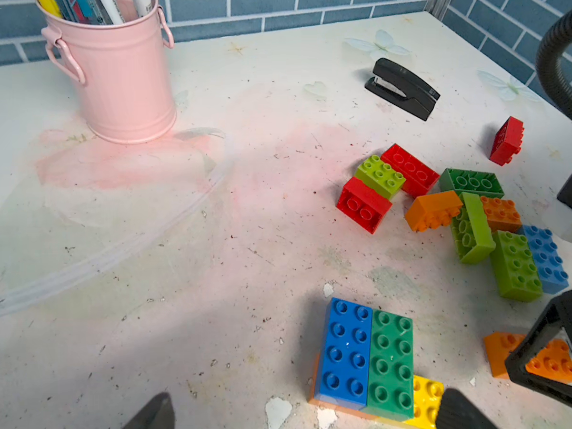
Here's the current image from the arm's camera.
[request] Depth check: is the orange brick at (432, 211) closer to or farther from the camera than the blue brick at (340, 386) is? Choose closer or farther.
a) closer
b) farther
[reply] b) farther
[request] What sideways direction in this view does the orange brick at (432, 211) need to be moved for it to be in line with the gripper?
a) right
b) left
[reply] b) left
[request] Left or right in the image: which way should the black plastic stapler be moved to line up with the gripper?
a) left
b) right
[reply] a) left
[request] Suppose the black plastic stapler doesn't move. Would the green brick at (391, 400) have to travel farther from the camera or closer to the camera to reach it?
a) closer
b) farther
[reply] b) farther
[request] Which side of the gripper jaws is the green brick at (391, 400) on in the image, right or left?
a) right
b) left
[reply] a) right
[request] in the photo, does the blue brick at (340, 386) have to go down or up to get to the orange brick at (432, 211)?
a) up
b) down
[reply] a) up
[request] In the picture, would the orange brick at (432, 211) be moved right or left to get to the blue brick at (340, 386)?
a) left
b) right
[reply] a) left
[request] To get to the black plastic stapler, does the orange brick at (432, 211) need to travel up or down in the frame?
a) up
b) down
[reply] a) up
